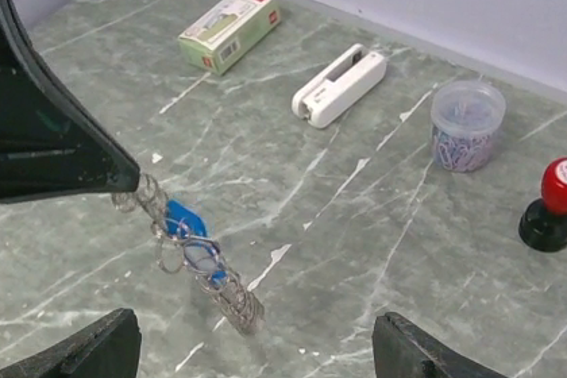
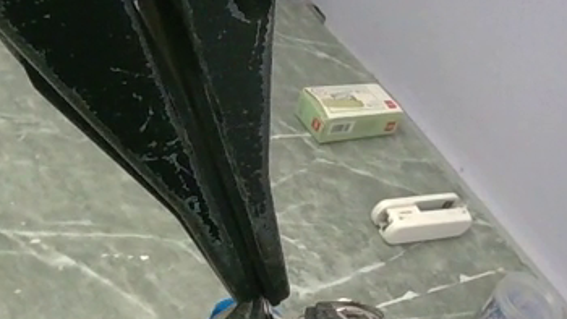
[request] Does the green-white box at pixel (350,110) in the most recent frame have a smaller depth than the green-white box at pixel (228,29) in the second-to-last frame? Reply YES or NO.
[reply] NO
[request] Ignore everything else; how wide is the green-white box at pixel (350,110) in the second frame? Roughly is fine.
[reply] Roughly 0.07 meters
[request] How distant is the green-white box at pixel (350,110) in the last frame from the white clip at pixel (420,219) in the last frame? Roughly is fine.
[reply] Roughly 0.15 meters
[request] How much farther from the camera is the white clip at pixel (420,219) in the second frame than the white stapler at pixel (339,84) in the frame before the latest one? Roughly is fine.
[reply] 0.10 meters
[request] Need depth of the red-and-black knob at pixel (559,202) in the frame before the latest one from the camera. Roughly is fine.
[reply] Roughly 0.38 meters
